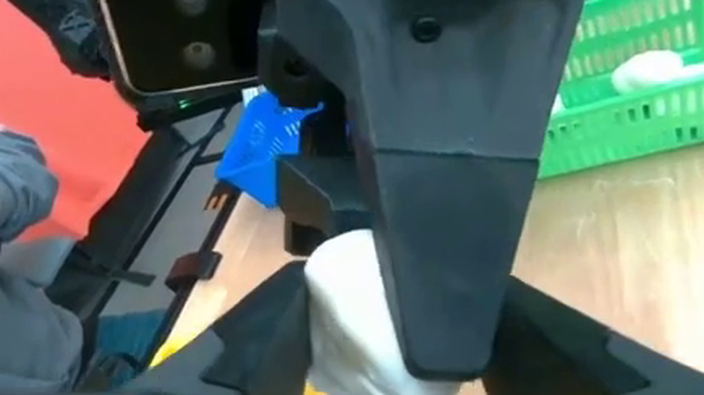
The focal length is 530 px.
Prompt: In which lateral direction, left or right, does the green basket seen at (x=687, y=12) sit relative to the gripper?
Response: From what I can see, right.

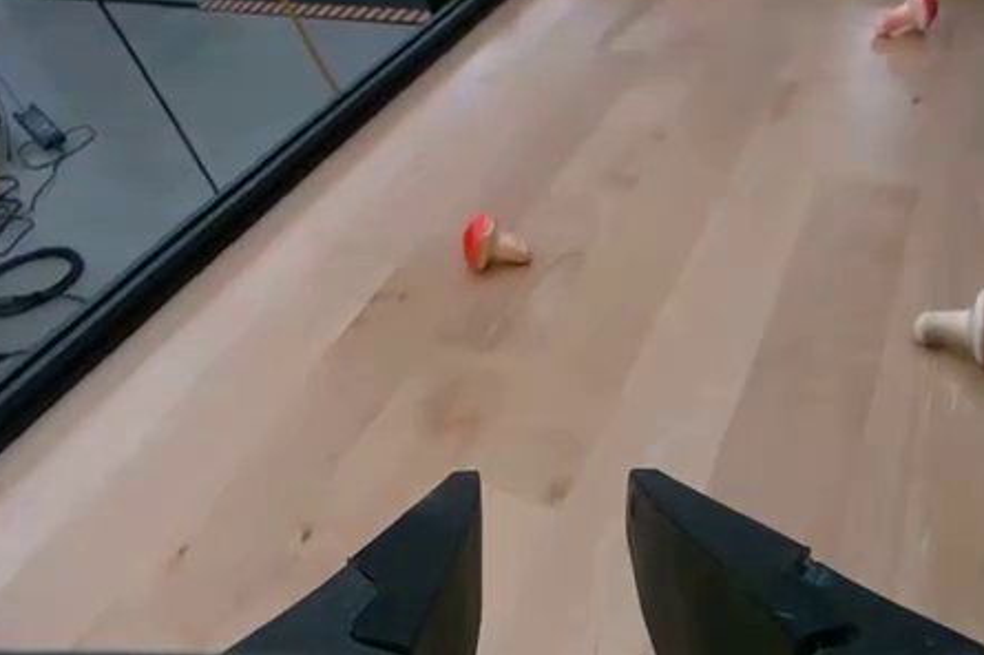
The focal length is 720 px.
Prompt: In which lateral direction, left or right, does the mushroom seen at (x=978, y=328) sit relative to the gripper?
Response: From what I can see, right.

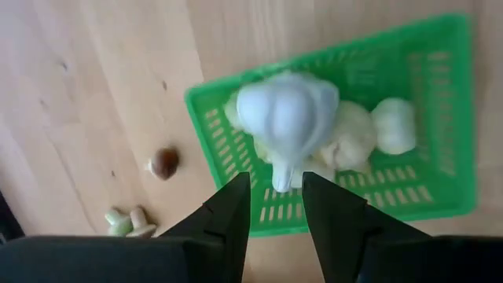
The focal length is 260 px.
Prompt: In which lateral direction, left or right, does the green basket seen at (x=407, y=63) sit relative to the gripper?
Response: From what I can see, right.

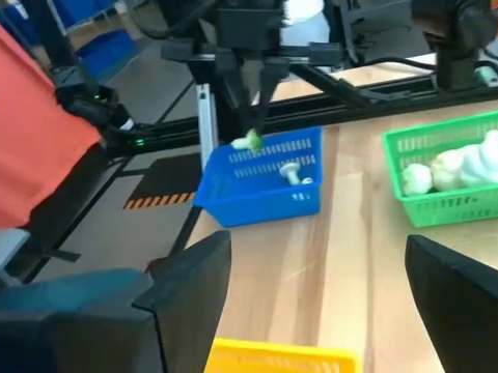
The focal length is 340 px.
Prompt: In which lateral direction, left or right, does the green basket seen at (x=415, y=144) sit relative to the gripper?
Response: From what I can see, right.

